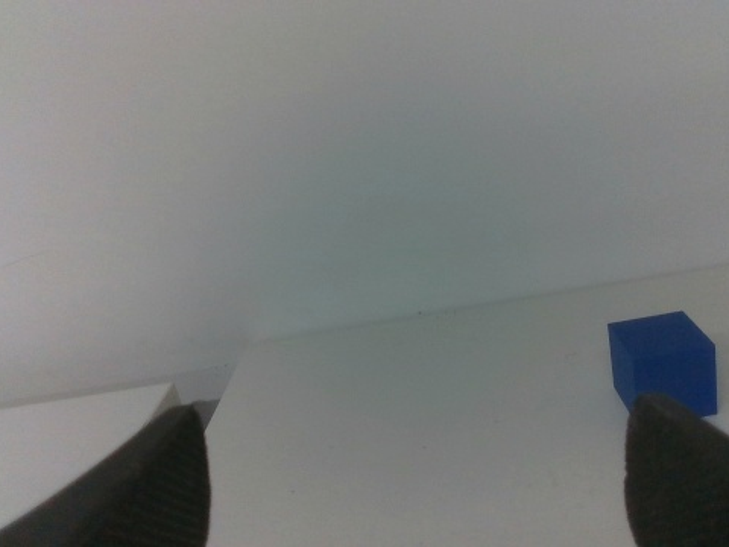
Operator: Please estimate how far the point at <447, 23> lies from the blue cube at <662, 362>.
[A] 32.4 centimetres
[B] 58.0 centimetres
Robot: A
Operator: Please estimate how far the point at <277, 49> lies from the point at <105, 383>.
[A] 38.6 centimetres
[B] 23.1 centimetres
Robot: A
Operator: Please estimate how far the point at <585, 242> lies from the point at <419, 53>.
[A] 22.7 centimetres
[B] 66.0 centimetres
[C] 38.7 centimetres
[D] 13.3 centimetres
Robot: A
Operator: Please estimate how far the point at <246, 108> lies from the point at <624, 406>.
[A] 39.5 centimetres
[B] 83.1 centimetres
Robot: A
Operator: What's the range from the camera to the blue cube at <662, 362>?
[A] 20.5 centimetres
[B] 84.8 centimetres
[C] 41.7 centimetres
Robot: C
Operator: Estimate depth: the point at <246, 108>.
[A] 100.2 centimetres
[B] 164.5 centimetres
[C] 270.0 centimetres
[D] 61.0 centimetres
Robot: D
Operator: Is the point at <277, 49> farther from the camera than the point at <624, 406>, or is it the other way around?
[A] the point at <277, 49>
[B] the point at <624, 406>
Robot: A
